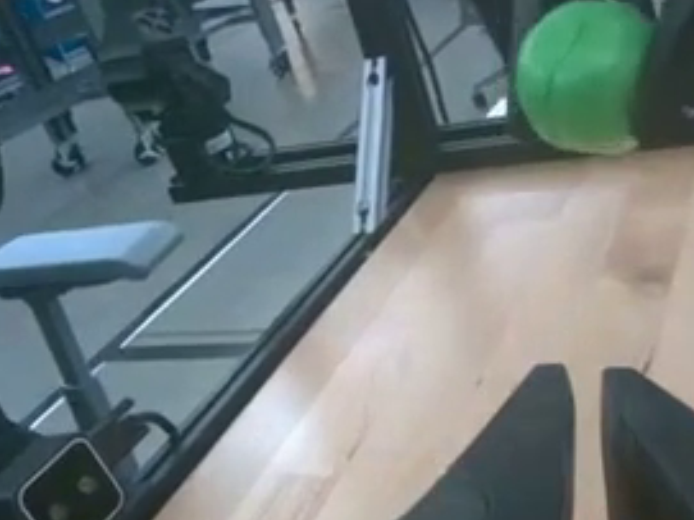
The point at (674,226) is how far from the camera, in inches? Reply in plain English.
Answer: Along the camera's viewing axis, the point at (674,226) is 20.5 inches out.
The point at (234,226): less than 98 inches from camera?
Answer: no
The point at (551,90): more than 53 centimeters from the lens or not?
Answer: no
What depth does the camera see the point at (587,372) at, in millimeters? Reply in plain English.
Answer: The depth of the point at (587,372) is 416 millimeters.
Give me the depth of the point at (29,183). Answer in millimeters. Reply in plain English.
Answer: Relative to the camera, the point at (29,183) sits at a depth of 4326 millimeters.
